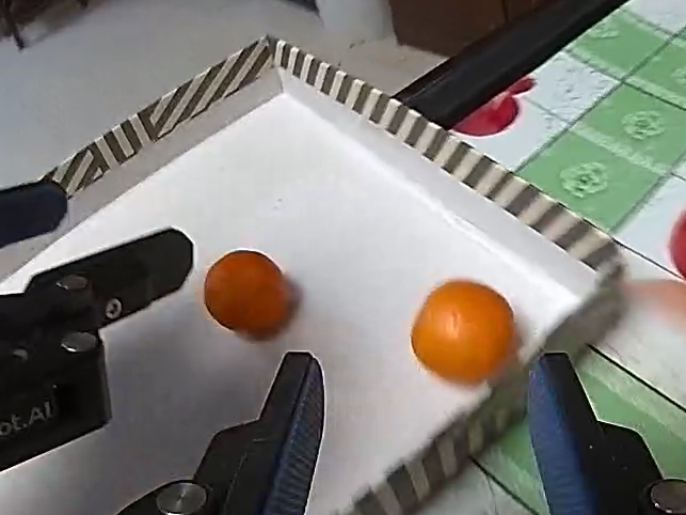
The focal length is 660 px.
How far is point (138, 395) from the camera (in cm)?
23.1
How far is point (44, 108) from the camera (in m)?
2.108
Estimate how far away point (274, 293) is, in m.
0.241
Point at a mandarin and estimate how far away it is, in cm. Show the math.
Pixel: (465, 327)
Edges: (442, 378), (488, 287)
Size in pixels = √((488 - 442)² + (378 - 287)²) = 102 px
Real size ≈ 3.2 cm
Distance = focal length × real size / size in pixels = 660 × 3.2 / 102 = 20.7 cm
